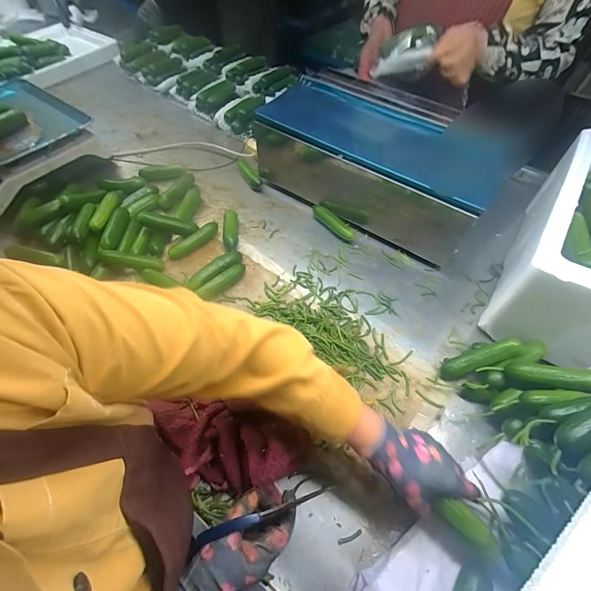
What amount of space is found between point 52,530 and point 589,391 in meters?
0.558

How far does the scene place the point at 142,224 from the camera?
2.080 ft

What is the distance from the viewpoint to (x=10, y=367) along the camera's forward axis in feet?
0.521

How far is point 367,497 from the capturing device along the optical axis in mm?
433

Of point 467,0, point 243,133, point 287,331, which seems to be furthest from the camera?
point 243,133

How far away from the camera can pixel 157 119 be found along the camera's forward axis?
94.8 cm

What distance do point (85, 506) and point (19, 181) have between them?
2.574 feet

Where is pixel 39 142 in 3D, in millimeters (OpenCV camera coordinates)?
(-576, -345, 680)

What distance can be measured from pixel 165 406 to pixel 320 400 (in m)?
0.252

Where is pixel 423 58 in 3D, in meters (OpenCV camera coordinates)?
(0.274, -0.509, 0.647)

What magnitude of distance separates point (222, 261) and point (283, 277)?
0.128 metres

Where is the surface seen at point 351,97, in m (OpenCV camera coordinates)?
(0.124, -0.439, 0.669)

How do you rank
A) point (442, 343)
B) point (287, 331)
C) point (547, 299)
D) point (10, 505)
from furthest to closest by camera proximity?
point (442, 343) → point (547, 299) → point (287, 331) → point (10, 505)

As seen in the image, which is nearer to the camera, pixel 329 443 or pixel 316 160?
pixel 329 443

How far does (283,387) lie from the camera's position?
0.318m

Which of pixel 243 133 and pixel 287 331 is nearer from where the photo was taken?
pixel 287 331

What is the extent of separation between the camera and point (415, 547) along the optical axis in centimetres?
37.1

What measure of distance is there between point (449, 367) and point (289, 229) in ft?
1.410

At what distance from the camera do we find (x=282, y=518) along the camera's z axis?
1.082 feet

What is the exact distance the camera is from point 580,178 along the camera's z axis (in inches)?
20.02

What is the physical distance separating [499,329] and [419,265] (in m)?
0.195

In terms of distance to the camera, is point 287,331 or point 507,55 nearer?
point 287,331

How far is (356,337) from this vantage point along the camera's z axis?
21.56 inches
